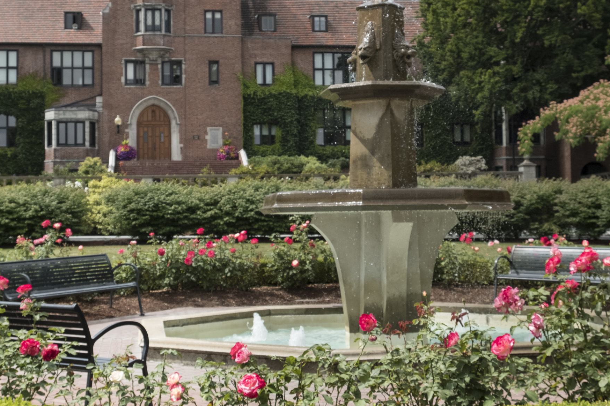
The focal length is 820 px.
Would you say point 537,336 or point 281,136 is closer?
point 537,336

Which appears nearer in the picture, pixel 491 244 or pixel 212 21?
pixel 491 244

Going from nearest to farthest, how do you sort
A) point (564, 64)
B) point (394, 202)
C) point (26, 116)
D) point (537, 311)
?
1. point (537, 311)
2. point (394, 202)
3. point (564, 64)
4. point (26, 116)

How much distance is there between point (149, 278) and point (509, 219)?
492 inches

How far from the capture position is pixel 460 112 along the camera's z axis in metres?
43.2

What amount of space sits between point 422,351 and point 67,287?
269 inches

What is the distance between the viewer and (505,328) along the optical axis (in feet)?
32.8

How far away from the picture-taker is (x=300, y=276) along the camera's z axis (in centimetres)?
1317

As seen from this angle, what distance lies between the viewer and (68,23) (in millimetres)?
43363

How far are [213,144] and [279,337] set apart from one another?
108 ft

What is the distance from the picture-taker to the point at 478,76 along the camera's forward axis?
3339 centimetres

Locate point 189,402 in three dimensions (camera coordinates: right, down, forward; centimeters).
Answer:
(-76, 132, 550)

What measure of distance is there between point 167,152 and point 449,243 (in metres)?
30.1

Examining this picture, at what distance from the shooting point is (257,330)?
991 cm

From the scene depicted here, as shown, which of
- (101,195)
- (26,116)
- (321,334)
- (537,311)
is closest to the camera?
(537,311)

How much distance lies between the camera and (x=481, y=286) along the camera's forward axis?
13110 mm

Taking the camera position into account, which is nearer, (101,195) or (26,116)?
(101,195)

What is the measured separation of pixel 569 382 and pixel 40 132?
40037mm

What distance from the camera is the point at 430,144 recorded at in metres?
43.2

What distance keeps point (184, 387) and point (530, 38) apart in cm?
3120

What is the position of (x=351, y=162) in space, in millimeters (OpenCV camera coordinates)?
(525, -462, 9280)

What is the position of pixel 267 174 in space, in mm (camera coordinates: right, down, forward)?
(-1540, -1170, 33278)

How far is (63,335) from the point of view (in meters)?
6.21
